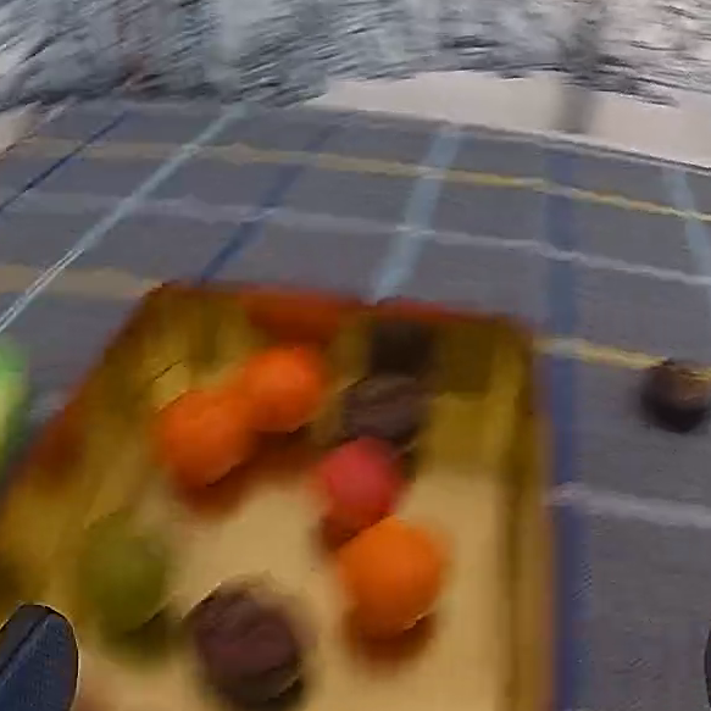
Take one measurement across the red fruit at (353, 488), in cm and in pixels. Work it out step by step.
True size ≈ 3.1 cm
Edges: (321, 495), (402, 479)
Size in pixels = √((402 − 321)² + (495 − 479)²) = 83 px
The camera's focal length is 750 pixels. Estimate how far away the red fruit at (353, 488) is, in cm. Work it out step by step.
Depth = focal length × true size ÷ size in pixels = 750 × 3.1 ÷ 83 = 28.0 cm
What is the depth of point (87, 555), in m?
0.23
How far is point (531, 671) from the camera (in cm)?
22.8
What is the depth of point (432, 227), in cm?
50.5
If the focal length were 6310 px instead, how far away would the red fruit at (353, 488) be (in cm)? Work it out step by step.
Depth = focal length × true size ÷ size in pixels = 6310 × 3.1 ÷ 83 = 235.7 cm
